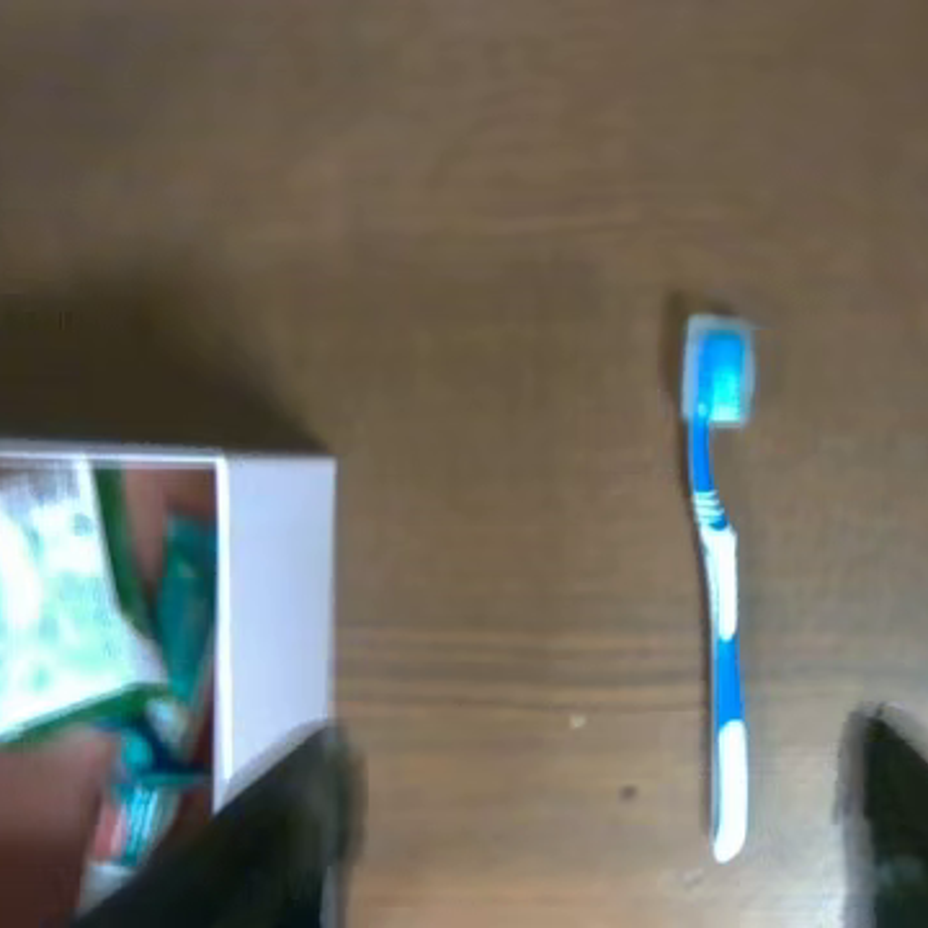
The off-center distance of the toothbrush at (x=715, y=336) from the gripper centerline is 51 mm to the right.
